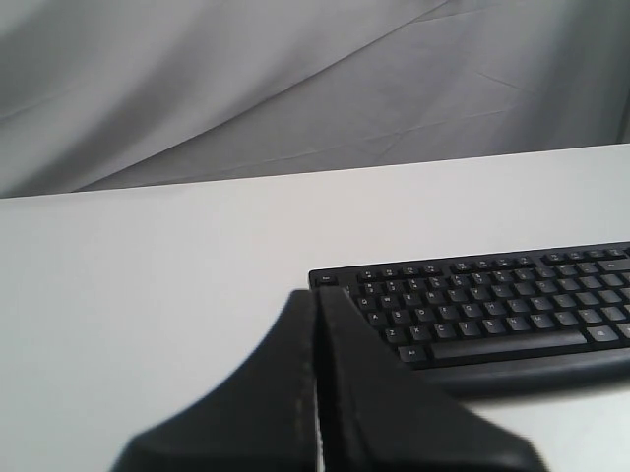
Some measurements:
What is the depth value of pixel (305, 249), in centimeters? 50.1cm
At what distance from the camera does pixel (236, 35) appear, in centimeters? 83.9cm
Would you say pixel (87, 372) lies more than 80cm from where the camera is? no
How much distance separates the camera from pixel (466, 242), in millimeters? 496mm
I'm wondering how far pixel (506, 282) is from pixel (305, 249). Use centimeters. 19.7cm
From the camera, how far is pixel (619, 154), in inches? 25.8in
